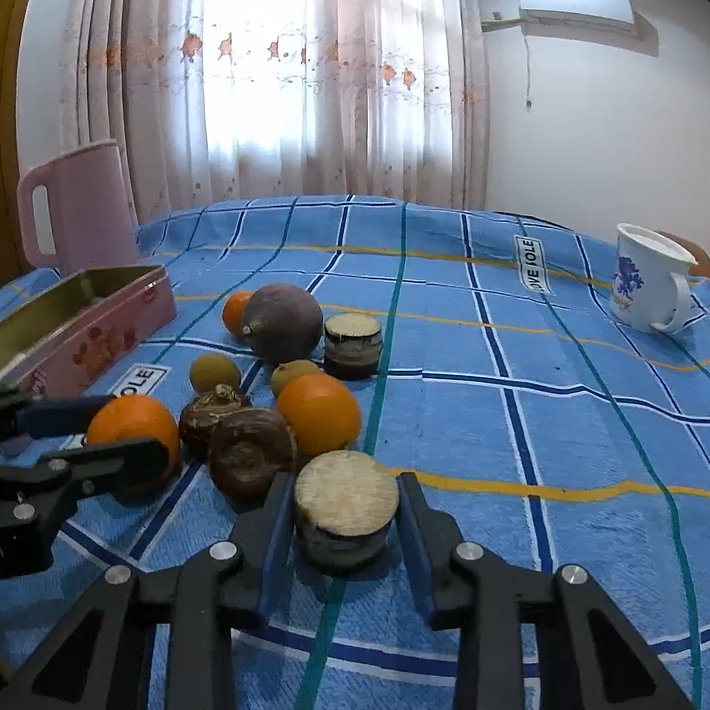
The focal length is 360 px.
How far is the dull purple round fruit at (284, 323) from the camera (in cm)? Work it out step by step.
True size ≈ 4.7 cm
Endpoints: (242, 323), (322, 323)
Size in pixels = 322 - 242 = 80 px
Depth = focal length * true size / size in pixels = 360 * 4.7 / 80 = 21.1 cm
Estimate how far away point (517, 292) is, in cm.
32.3
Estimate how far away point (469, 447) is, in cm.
15.9
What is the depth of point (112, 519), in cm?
12.5
